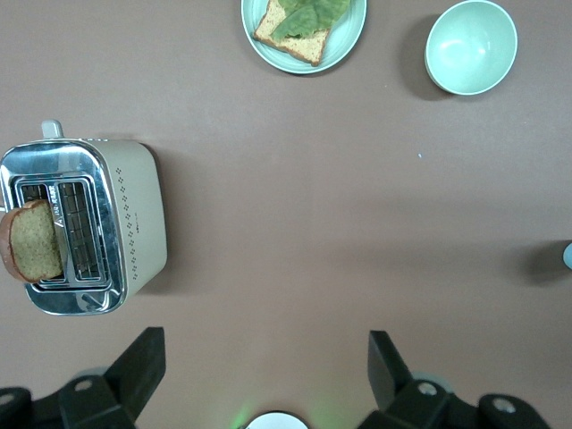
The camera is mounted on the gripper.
> What lateral correction lines the TCP up with the toaster near 84,226?
10.8 inches left.
> How far does the arm still need to advance before the fingertips are even with the toaster near 84,226?
12.5 inches.
> For alignment with the toaster near 84,226, how much vertical motion in the tool frame does the gripper need?
0.9 inches up.
